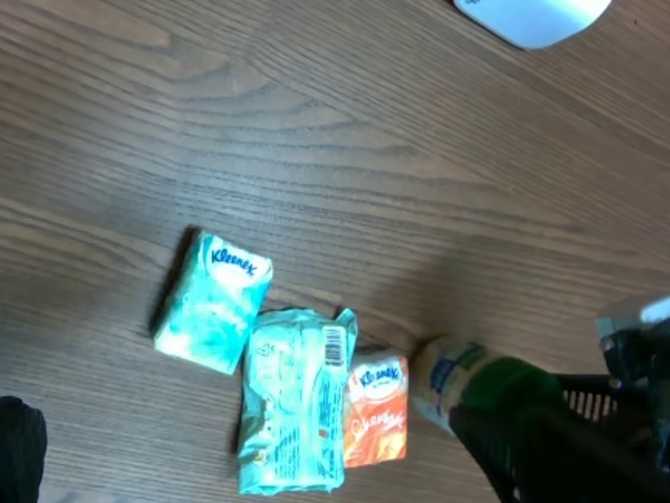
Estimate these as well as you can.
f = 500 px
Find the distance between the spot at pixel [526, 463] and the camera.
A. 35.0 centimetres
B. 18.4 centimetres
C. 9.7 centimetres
C
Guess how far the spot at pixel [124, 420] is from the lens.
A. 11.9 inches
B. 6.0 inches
A
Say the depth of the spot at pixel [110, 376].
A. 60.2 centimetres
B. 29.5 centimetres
B
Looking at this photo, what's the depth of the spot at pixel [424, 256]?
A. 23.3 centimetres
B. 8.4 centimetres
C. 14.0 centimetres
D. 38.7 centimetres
D
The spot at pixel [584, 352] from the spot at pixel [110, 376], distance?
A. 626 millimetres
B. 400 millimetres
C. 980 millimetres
B
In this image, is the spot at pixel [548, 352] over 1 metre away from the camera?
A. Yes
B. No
B
